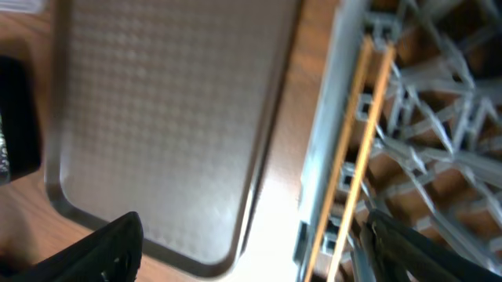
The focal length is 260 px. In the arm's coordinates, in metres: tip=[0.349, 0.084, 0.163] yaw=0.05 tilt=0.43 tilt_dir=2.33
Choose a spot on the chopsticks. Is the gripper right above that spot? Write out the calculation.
Chopsticks: pixel (365, 144)
Going straight down, the gripper lands at: (298, 157)
Offset right in the picture ~ 0.060 m
Offset up in the picture ~ 0.018 m
Picture right, in the arm's axes = (cos(yaw), sin(yaw)) = (cos(0.05), sin(0.05)) = (0.999, 0.050)
Picture up, in the arm's axes = (-sin(yaw), cos(yaw)) = (-0.050, 0.999)
Move = offset right * picture right + offset up * picture up = 0.060 * (0.999, 0.050) + 0.018 * (-0.050, 0.999) = (0.059, 0.021) m
Target = tip + move = (0.349, 0.084) + (0.059, 0.021) = (0.408, 0.105) m
Distance to move = sqrt(0.059**2 + 0.021**2) = 0.063 m
Lined up (within 0.02 m)? 0.063 >= 0.02, so no
